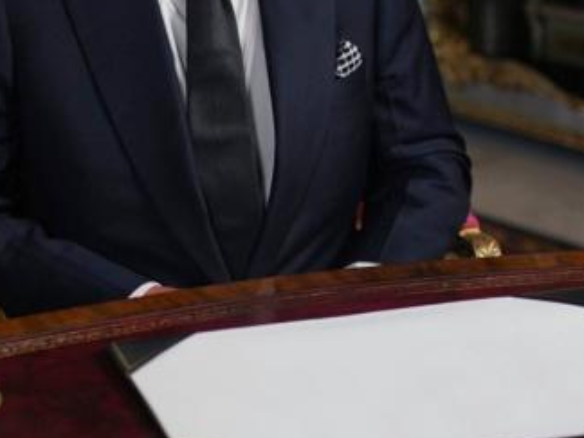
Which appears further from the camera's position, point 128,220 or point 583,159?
point 583,159

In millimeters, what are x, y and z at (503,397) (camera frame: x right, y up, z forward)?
(181, -152, 1494)

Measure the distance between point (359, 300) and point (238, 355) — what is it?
21 cm

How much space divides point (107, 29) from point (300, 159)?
291mm

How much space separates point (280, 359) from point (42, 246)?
539 mm

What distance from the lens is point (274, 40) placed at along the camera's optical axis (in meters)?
2.17

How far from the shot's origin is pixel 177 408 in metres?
1.46

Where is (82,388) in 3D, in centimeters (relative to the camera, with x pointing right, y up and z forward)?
(-18, -15, 153)

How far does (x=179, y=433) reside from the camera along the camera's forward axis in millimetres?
1416

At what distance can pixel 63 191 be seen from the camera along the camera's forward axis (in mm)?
2130

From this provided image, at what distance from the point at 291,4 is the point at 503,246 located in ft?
7.02

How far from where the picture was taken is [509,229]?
4437 millimetres

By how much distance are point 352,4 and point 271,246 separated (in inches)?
13.4

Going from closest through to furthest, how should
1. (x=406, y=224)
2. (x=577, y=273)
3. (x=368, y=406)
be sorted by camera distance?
(x=368, y=406) → (x=577, y=273) → (x=406, y=224)

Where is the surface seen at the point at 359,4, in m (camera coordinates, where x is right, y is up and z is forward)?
(0.09, 0.28, 2.26)

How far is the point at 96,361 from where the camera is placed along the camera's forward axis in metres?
1.59

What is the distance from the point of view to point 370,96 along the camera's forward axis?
7.48ft

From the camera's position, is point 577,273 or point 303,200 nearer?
point 577,273

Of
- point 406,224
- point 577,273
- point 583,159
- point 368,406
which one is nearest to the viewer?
point 368,406

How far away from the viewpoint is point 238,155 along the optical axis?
2.15m

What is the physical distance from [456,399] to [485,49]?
428 cm

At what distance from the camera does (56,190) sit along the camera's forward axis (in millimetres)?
2133
